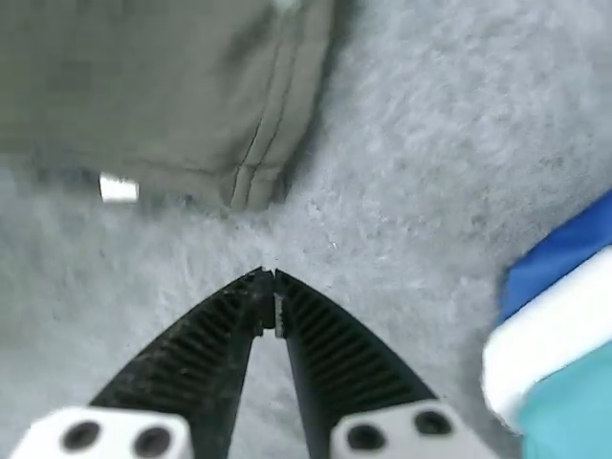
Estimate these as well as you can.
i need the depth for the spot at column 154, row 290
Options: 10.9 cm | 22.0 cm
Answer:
22.0 cm
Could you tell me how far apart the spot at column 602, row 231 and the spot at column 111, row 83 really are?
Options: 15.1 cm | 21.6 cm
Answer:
21.6 cm
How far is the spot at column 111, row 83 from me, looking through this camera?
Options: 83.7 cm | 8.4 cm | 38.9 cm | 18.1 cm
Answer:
18.1 cm
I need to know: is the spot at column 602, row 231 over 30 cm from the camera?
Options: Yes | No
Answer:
No
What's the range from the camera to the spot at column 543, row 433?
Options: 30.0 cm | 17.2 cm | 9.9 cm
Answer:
17.2 cm
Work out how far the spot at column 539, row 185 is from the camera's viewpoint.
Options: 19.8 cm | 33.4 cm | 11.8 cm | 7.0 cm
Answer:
19.8 cm
